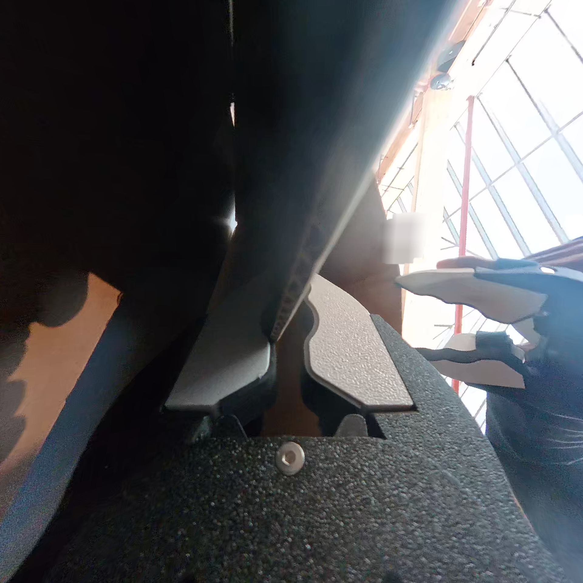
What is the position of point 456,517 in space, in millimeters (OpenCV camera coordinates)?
(28, 39, 42)

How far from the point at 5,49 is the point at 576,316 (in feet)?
0.923

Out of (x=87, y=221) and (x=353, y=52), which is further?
(x=87, y=221)

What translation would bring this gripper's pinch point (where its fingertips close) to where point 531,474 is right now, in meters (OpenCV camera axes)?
(0.283, 0.225, 0.143)

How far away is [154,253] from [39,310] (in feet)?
0.145

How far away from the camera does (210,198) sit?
0.128 m

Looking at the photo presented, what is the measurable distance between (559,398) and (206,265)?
0.266 meters

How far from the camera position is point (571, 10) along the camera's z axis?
4117 millimetres

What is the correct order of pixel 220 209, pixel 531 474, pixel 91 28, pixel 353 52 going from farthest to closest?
pixel 531 474, pixel 220 209, pixel 91 28, pixel 353 52

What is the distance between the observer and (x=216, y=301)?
5.46 inches

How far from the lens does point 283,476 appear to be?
47mm

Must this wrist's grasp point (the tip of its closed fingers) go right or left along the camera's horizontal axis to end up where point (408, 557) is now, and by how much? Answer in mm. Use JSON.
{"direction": "right", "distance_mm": 19}

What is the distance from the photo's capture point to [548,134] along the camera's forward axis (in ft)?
15.774

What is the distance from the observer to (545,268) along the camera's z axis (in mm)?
162

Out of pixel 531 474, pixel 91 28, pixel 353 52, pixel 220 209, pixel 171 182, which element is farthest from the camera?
pixel 531 474

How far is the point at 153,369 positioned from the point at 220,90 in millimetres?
115

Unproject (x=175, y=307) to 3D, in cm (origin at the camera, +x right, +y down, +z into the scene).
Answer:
(-6.1, 0.8, 12.8)

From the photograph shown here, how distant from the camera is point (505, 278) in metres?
0.169

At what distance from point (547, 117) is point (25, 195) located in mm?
7675

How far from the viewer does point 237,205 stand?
0.171 m

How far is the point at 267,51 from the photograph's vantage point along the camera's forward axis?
6.0cm

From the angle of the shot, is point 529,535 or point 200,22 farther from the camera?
point 200,22

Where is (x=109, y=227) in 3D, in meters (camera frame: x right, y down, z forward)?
(-0.071, -0.025, 0.096)

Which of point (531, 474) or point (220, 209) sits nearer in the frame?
point (220, 209)

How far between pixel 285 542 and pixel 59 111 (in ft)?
0.400

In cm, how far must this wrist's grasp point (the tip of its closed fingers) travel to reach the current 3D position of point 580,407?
22.7

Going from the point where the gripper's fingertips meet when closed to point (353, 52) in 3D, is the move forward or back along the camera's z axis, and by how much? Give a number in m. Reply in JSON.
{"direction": "back", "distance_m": 0.105}
